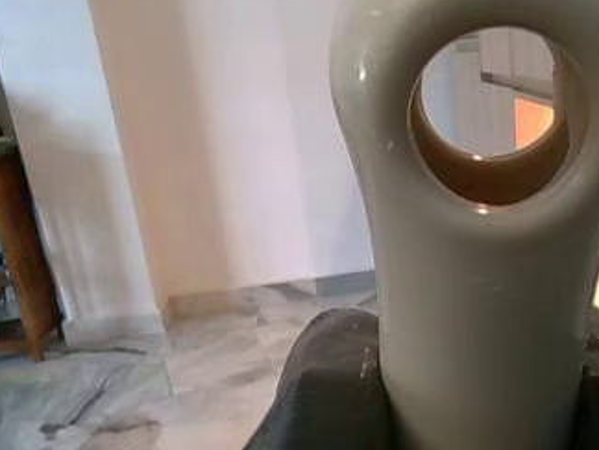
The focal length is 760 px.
Q1. Estimate the true distance between the surface at (439, 239) and the cream broom handle at (487, 341). (Unit: millimeters) Just the number.
A1. 10

Q2. distance the surface at (468, 287) and the surface at (307, 339)
(Unit: millimeters) Just the number.
A2. 33

Q3. Can you measure the surface at (555, 375) to the surface at (522, 399)? (Unit: millimeters) Just the number.
A3. 4

Q4. What is the true 3D distance from the surface at (479, 350) to the surface at (546, 432)? (Unit: millimeters) Just the number.
A4. 13

Q5. The cream broom handle at (487, 341) — depth? (Unit: millimeters) Just the number.
A5. 64

Q6. I'd like to know how much farther the surface at (307, 339) is than the surface at (546, 432) from where the camera is. (Unit: millimeters) Just the number.
A6. 25

Q7. Give me the range from the camera to the surface at (479, 350). (Unit: millimeters) Just the number.
A7. 64

Q8. depth of the surface at (439, 239)
(Unit: millimeters) Just the number.
A8. 65

